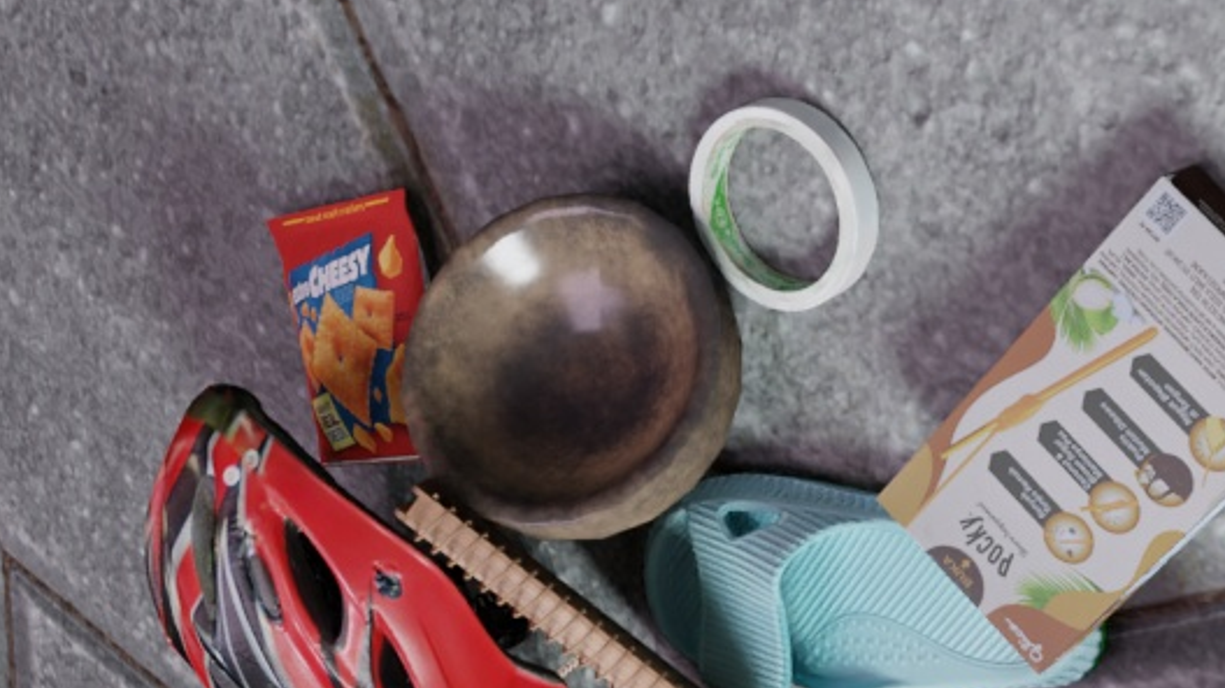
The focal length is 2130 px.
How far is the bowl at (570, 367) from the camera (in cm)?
99.9
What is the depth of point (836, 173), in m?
0.94
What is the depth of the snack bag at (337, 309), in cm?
117.9
